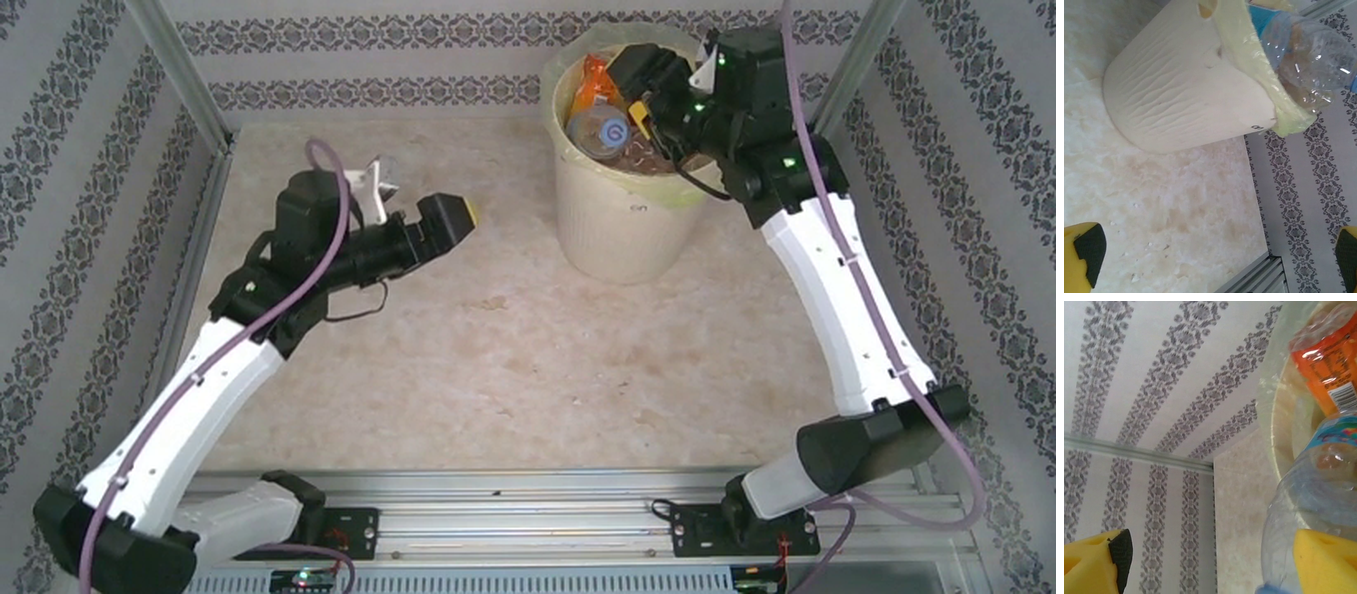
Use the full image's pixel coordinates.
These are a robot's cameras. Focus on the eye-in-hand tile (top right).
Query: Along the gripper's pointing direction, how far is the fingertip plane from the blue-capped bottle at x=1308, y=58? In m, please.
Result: 0.19 metres.
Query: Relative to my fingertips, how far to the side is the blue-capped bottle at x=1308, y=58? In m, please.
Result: 0.09 metres to the right.
